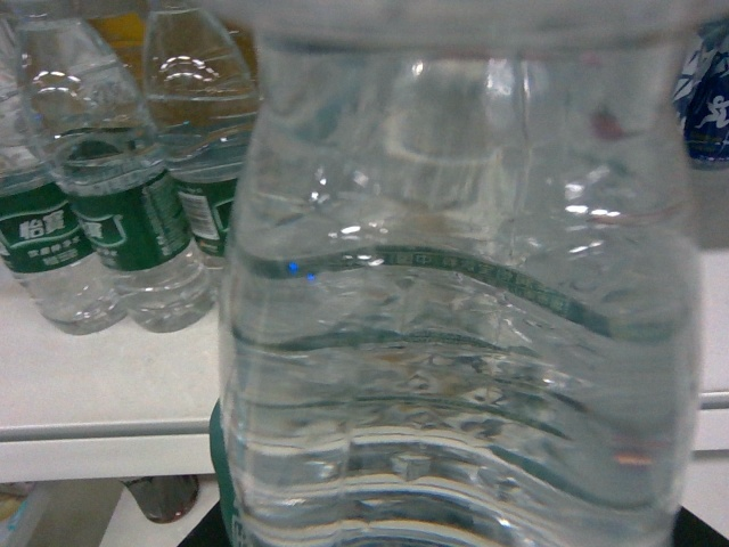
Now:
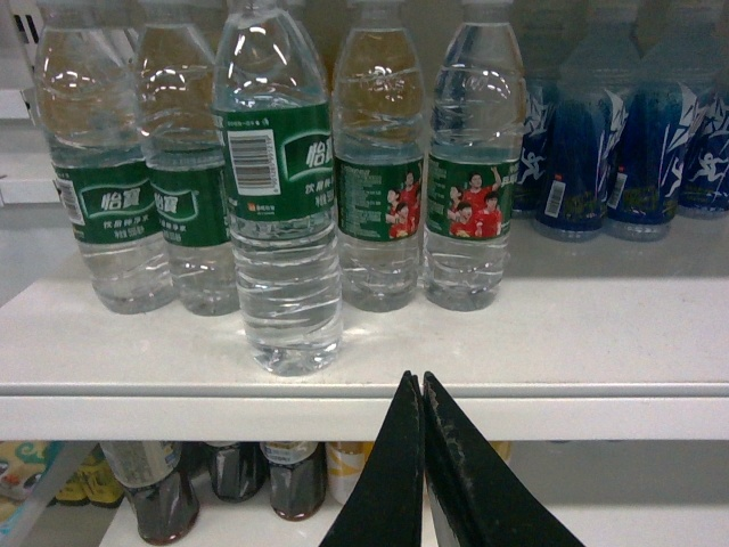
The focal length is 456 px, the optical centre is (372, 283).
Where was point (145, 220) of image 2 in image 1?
[76, 242]
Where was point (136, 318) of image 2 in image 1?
[89, 340]
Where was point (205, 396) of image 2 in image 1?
[157, 431]
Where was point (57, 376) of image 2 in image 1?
[5, 418]
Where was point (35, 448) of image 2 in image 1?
hidden
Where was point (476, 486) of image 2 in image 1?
on the gripper
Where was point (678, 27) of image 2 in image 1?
out of view
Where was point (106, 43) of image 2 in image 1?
out of view
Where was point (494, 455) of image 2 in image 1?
on the gripper
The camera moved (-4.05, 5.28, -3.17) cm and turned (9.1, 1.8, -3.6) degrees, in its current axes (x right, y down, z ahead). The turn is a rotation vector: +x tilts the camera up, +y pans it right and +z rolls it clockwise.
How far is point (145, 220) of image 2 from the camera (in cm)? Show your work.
In image 1: (76, 242)
Lens distortion: small
With the camera's turn undone = (76, 242) rotated by (-9.1, -1.8, 3.6) degrees = (58, 295)
Disparity in x = 58 - 145 = -87 px
Pixels from centre = 58 - 372 = -314 px
Depth = (focal length * move right - pixels from centre * move ahead) / disparity = (456 * (-4.05) - (-314) * (-3.17)) / (-87) = (-1846.8 - 995.38) / (-87) = -2842.18 / (-87) = 32.7 cm
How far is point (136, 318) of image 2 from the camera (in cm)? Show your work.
In image 1: (89, 340)
Lens distortion: small
With the camera's turn undone = (89, 340) rotated by (-9.1, -1.8, 3.6) degrees = (54, 398)
Disparity in x = 54 - 136 = -82 px
Pixels from centre = 54 - 372 = -318 px
Depth = (focal length * move right - pixels from centre * move ahead) / disparity = (456 * (-4.05) - (-318) * (-3.17)) / (-82) = (-1846.8 - 1008.06) / (-82) = -2854.86 / (-82) = 34.8 cm
